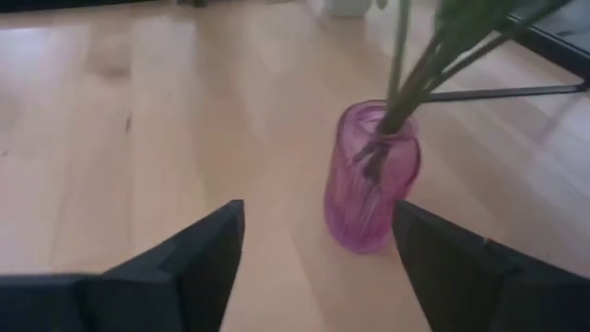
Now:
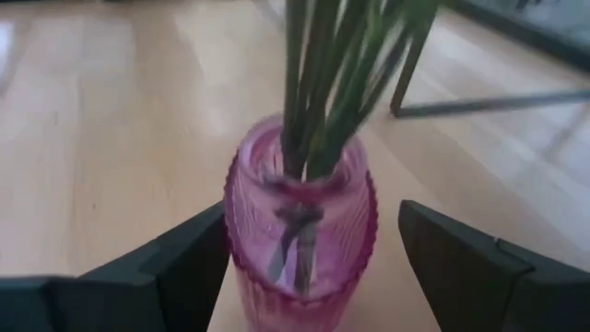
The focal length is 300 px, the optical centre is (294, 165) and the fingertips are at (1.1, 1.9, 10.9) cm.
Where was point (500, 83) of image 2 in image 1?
[498, 78]
